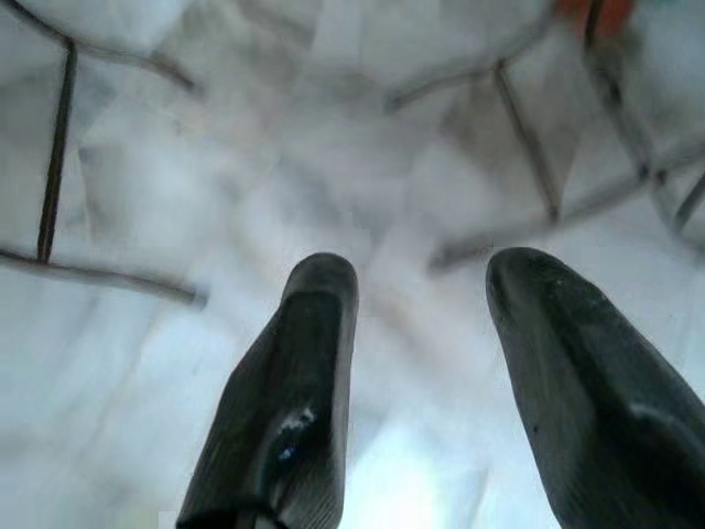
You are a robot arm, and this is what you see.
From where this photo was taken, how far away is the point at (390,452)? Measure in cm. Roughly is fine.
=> About 70 cm.
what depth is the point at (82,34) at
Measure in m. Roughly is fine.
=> About 0.90 m.
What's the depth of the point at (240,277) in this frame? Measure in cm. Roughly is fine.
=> About 78 cm.
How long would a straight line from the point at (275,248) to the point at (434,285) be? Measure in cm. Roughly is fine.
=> About 30 cm.
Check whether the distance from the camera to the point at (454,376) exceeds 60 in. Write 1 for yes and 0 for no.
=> 0
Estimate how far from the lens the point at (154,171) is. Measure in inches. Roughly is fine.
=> About 32 in.
